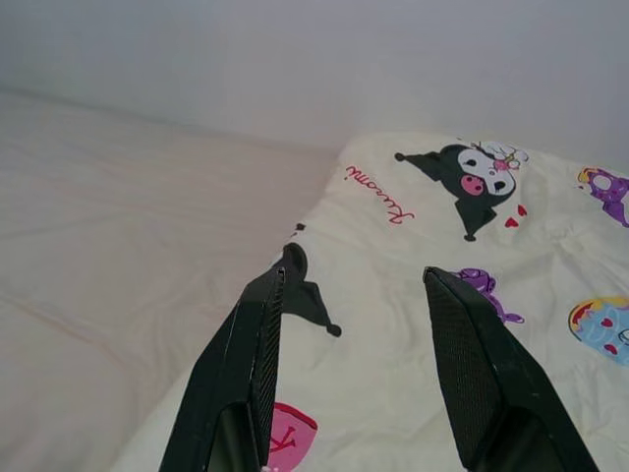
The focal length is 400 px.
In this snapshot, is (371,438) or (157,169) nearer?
(371,438)

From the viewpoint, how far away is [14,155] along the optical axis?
0.87 m

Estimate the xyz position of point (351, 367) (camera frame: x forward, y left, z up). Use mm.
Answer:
(434, -40, -150)

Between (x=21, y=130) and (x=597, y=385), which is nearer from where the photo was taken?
(x=597, y=385)

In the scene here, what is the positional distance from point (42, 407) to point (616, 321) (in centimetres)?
70.7

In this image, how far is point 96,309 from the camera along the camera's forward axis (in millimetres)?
554

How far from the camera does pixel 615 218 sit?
0.68 metres

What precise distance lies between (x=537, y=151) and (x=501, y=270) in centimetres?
33.3

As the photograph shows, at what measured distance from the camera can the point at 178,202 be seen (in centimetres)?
78.5

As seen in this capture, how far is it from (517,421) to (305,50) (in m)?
0.87

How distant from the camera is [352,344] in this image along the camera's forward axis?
456 mm

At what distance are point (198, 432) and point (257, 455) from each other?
2.0cm

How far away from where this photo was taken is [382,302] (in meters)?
0.51

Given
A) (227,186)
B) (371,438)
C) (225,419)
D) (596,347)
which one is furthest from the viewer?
(227,186)

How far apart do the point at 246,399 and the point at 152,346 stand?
0.50m

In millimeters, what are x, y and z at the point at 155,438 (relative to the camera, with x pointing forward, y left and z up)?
(356, 145, -189)

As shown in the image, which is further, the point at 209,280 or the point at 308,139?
the point at 308,139

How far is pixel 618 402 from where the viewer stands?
1.392ft

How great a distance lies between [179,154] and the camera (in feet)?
2.95

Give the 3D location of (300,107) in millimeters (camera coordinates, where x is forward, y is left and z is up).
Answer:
(895, 33, 277)

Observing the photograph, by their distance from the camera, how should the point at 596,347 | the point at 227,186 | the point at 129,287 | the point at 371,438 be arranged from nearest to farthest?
the point at 371,438 → the point at 596,347 → the point at 129,287 → the point at 227,186

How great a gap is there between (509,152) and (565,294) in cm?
31.8

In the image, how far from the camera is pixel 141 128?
0.99 m
